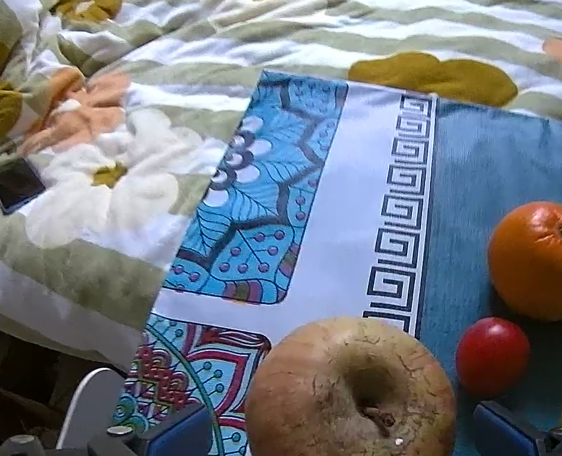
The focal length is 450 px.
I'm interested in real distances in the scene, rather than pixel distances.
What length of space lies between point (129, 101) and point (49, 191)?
224mm

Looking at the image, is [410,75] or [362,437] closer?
[362,437]

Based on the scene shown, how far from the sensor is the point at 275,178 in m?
0.268

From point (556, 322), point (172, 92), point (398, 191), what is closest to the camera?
point (556, 322)

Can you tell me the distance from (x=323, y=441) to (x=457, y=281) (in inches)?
4.92

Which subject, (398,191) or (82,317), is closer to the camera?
(398,191)

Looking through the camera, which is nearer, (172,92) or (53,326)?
(53,326)

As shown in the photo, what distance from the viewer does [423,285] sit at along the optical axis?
0.689ft

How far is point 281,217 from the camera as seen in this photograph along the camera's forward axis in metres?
0.248

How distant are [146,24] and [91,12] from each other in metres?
0.179

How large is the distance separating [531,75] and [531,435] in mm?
699

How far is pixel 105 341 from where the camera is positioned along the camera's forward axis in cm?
49.7

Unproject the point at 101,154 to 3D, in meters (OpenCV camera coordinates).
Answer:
(-0.281, -0.122, 0.658)

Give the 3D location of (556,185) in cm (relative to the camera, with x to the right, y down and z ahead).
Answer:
(16.7, -3.3, 23.9)

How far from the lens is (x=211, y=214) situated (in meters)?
0.255

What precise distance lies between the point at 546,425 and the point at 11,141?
872 mm

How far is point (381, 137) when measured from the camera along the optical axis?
0.281 meters

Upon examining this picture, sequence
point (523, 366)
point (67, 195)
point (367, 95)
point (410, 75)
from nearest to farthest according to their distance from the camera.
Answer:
1. point (523, 366)
2. point (367, 95)
3. point (67, 195)
4. point (410, 75)

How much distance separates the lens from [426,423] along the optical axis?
0.393ft

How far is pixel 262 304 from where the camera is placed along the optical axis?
216mm

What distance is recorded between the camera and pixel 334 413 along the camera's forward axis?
0.394 feet

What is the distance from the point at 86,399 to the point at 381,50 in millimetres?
711

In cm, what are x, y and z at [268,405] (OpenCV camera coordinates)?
(-0.5, 5.3, 12.6)
